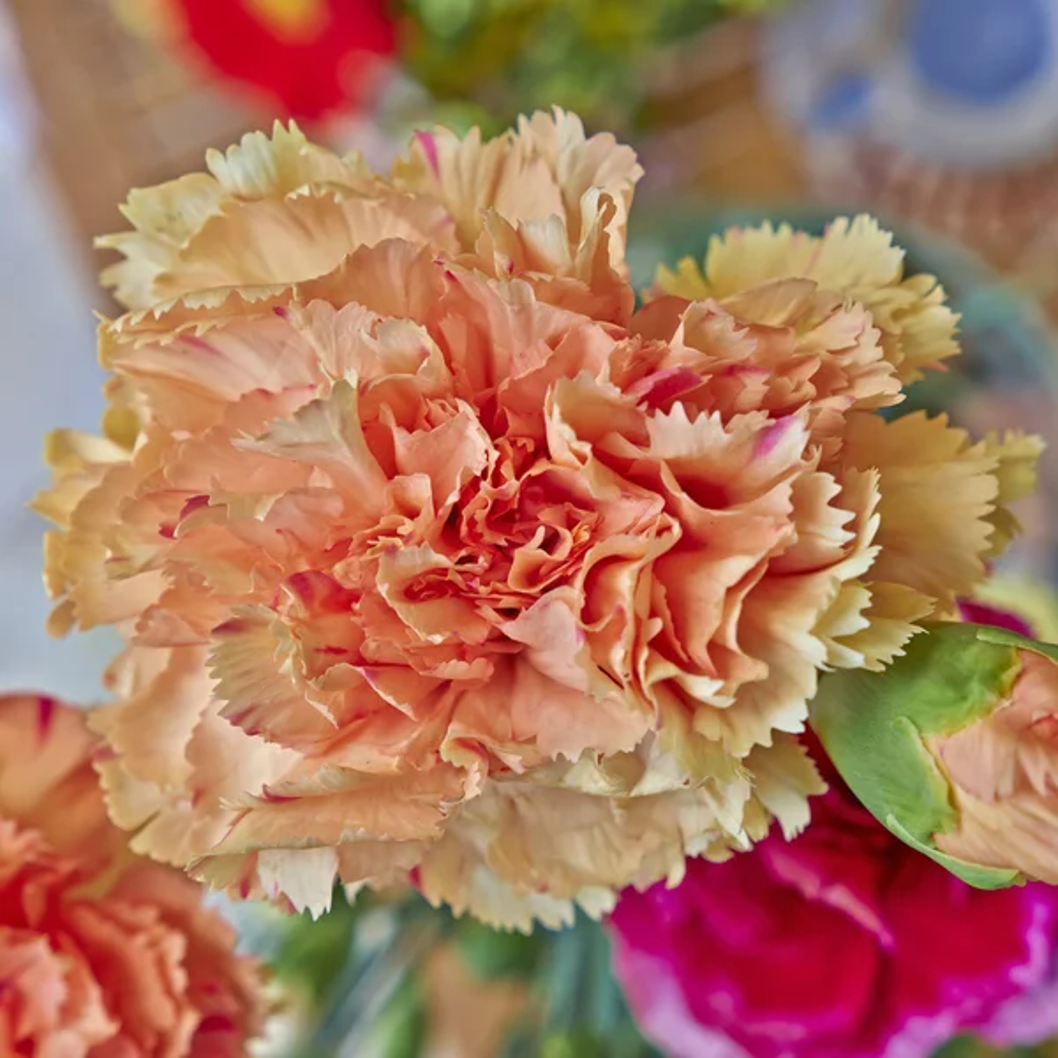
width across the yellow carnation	7.2 centimetres.
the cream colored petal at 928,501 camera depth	13.9 centimetres.
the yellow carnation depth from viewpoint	13.6 centimetres.
